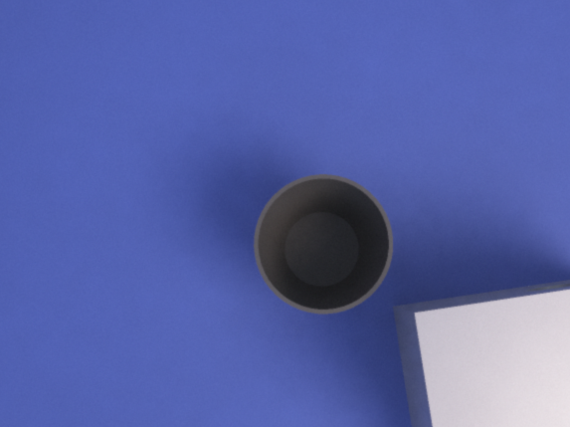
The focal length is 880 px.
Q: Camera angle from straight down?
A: 5°
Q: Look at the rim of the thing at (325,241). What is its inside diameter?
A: 5 cm
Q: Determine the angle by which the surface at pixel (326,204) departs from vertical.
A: 12°
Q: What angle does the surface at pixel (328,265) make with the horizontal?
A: 0°
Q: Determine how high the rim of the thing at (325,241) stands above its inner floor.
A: 6 cm
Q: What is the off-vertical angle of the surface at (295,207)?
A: 11°
